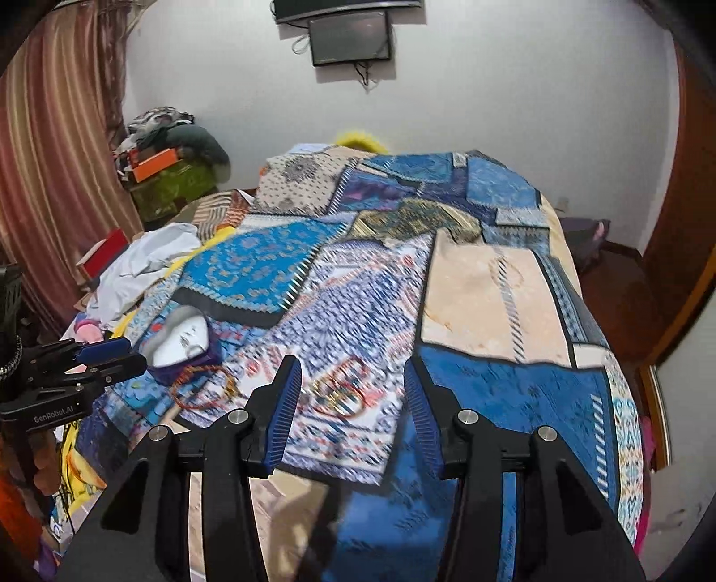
the point at x=222, y=148 distance from viewpoint (m) = 1.45
the point at x=243, y=299 distance from viewpoint (m) = 0.36
the point at x=544, y=236 distance from viewpoint (m) = 0.45
the point at x=572, y=361 distance from viewpoint (m) = 0.20
